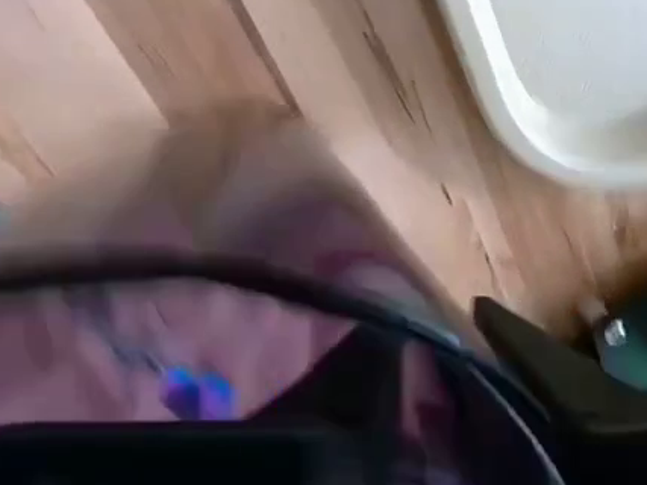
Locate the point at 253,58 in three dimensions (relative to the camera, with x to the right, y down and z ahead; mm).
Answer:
(-25, -68, 184)

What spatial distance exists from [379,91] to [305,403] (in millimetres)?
154

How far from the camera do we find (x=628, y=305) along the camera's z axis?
228mm

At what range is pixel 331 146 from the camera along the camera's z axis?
7.88 inches

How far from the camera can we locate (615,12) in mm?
183

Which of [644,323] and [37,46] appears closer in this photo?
[37,46]

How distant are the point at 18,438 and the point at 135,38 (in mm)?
171

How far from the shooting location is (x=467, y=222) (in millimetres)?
218

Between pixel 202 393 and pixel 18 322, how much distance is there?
0.081m

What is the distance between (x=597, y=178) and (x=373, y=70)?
11.6cm

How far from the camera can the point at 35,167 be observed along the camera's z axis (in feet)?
0.644

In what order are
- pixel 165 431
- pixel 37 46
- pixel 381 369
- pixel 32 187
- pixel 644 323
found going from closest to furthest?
pixel 165 431
pixel 381 369
pixel 37 46
pixel 32 187
pixel 644 323

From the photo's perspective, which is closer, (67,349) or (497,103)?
(497,103)

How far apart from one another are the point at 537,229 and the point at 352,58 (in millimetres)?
117

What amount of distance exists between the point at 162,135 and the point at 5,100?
2.02 inches

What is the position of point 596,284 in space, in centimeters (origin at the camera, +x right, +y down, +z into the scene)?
(14.1, 2.2, 23.8)

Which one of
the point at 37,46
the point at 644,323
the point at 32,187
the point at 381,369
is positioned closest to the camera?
the point at 381,369

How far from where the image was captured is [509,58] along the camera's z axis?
189 mm

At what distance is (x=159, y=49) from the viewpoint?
0.595 ft

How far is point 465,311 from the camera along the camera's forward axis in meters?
0.238

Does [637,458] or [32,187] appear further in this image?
[32,187]

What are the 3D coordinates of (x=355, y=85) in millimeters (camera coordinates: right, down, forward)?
(13, -61, 190)

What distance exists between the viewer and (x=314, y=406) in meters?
0.062
